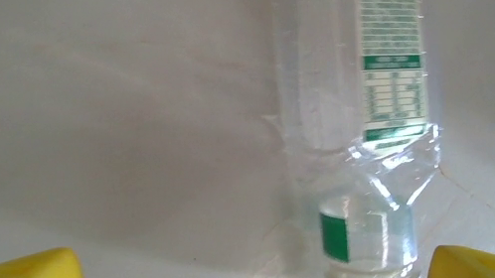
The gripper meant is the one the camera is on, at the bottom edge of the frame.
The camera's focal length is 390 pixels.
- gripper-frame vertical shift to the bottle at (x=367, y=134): Up: 0.8 cm
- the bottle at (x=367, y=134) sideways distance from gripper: Right: 4.0 cm
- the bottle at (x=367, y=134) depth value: 13.9 cm
